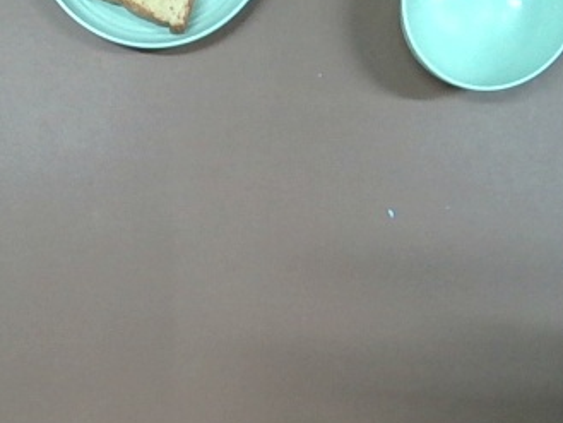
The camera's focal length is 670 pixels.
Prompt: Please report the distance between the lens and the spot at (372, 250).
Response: 0.603 metres

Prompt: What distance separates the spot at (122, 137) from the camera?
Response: 0.571 metres

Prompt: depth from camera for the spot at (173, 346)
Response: 0.587 metres

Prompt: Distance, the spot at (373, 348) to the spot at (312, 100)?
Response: 0.226 metres

